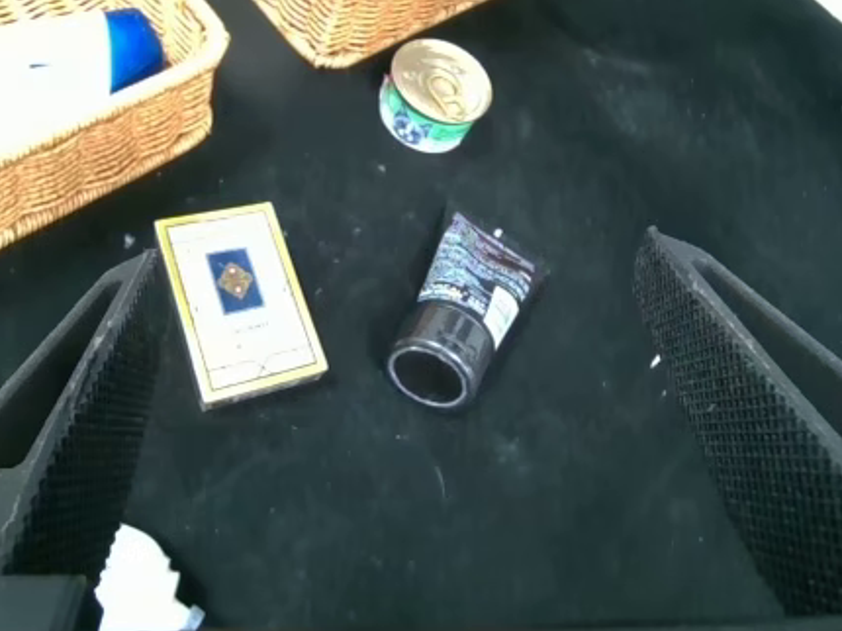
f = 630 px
(1) Judging by the image, how wide do you think the tin can at pixel column 437, row 87 is? (Unit: inches)
Solution: 2.3
(2) In this picture, how far from the camera is the tin can at pixel column 437, row 87? (Unit: inches)
Solution: 14.9
